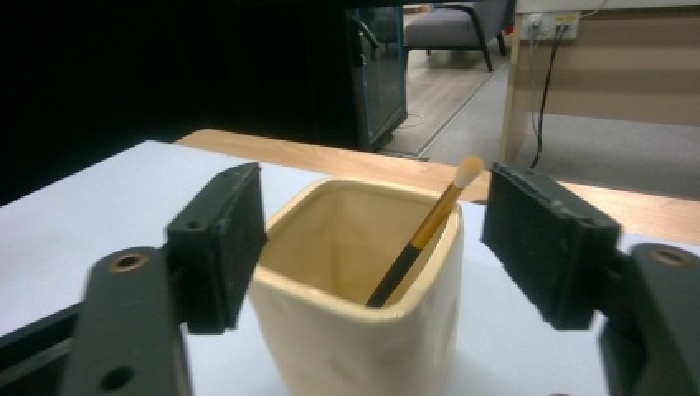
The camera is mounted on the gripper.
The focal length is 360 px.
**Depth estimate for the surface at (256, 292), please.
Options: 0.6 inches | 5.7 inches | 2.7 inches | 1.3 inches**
5.7 inches

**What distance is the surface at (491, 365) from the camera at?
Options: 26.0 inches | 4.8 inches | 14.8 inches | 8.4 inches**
8.4 inches

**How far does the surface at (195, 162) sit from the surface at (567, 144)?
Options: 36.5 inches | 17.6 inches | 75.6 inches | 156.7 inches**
75.6 inches

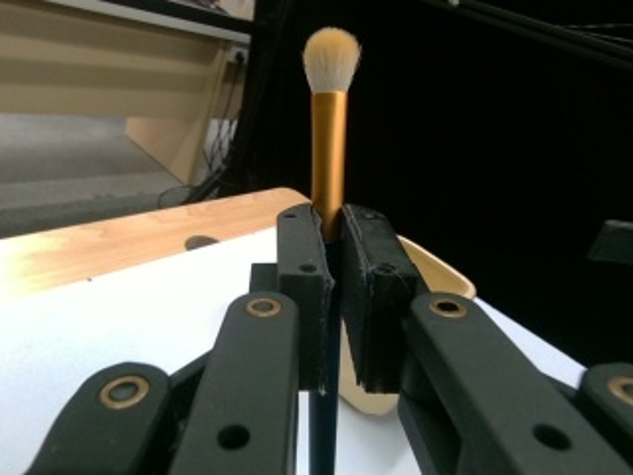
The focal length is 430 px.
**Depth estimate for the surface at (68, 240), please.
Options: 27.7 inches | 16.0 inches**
16.0 inches

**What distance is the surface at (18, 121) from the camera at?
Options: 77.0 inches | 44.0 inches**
77.0 inches

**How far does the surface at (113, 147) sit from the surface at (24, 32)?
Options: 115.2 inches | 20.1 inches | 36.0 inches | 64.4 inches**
36.0 inches

